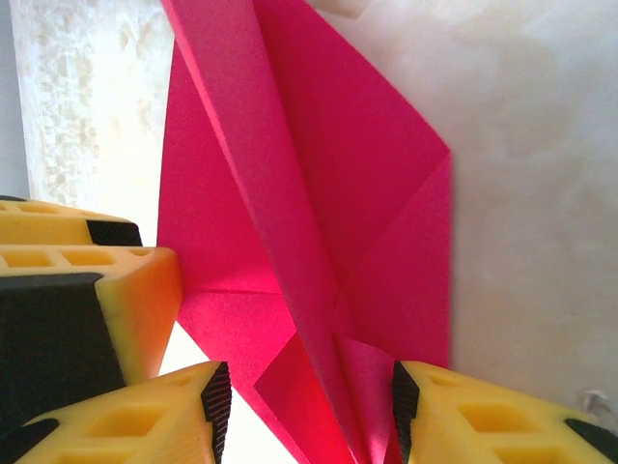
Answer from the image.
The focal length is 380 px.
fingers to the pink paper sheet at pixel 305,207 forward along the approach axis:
28 mm
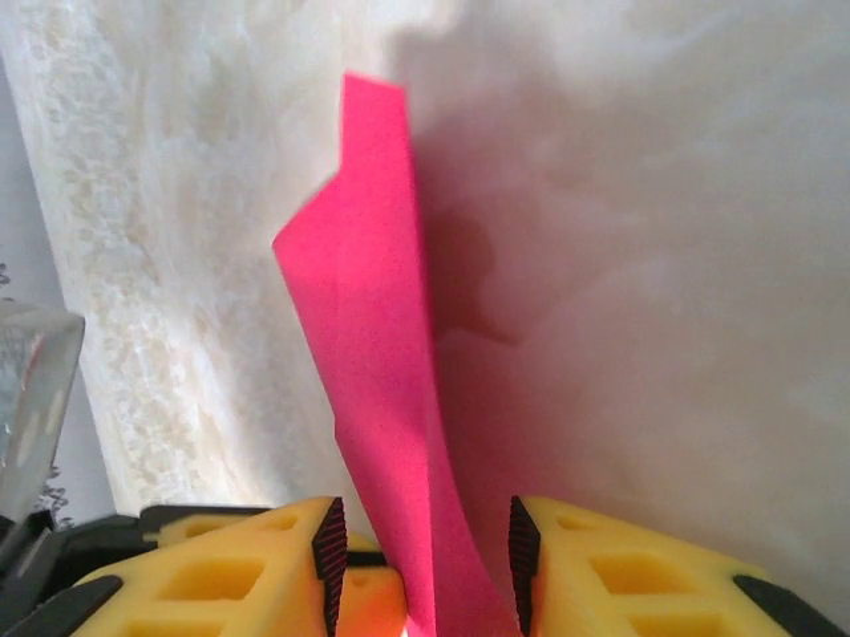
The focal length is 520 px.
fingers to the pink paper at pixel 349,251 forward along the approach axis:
52 mm
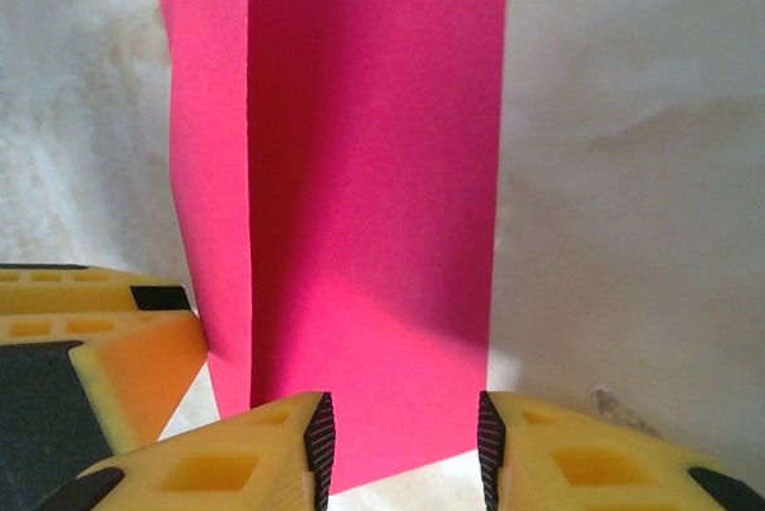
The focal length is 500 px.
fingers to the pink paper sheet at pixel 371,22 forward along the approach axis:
31 mm
